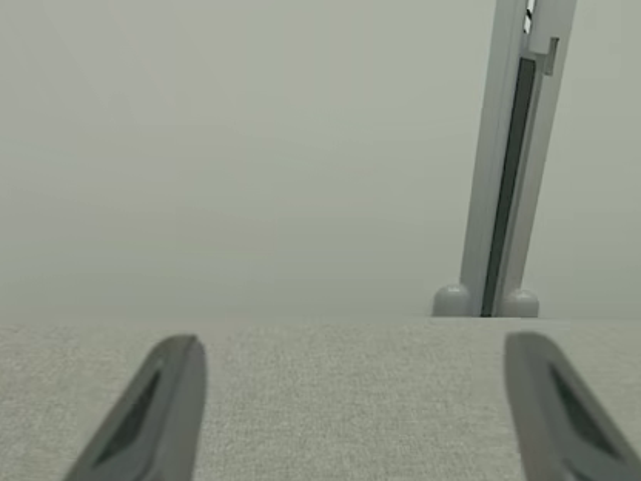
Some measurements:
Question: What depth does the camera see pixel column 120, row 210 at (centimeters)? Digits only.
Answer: 77.2

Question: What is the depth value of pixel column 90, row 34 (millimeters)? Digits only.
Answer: 708

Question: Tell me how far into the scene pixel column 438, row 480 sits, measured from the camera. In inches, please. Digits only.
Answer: 12.5

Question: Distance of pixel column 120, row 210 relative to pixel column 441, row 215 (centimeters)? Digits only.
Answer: 32.4

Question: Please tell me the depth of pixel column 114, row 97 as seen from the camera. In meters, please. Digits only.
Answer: 0.730

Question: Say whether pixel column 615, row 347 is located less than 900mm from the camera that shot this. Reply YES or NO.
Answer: YES

